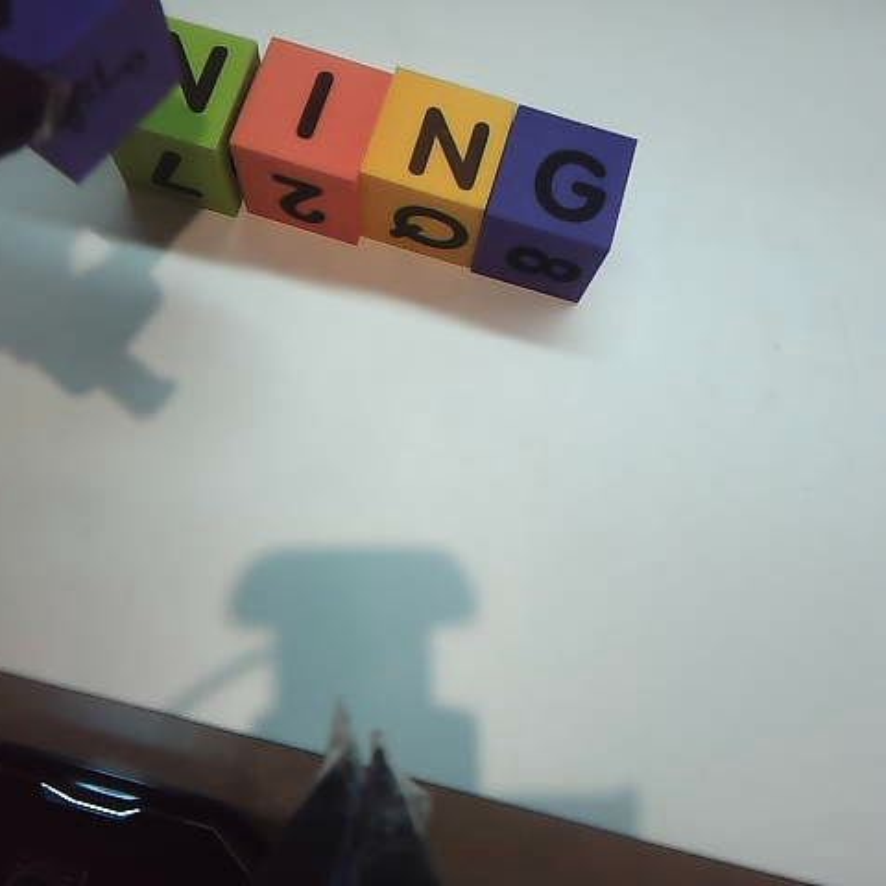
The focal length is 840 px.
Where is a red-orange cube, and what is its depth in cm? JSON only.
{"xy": [301, 137], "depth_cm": 32.7}
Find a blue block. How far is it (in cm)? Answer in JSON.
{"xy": [550, 220], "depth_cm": 32.8}
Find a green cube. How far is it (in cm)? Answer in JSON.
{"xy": [178, 152], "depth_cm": 33.0}
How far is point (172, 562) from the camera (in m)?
0.33
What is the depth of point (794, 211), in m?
0.40
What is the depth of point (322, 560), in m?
0.34
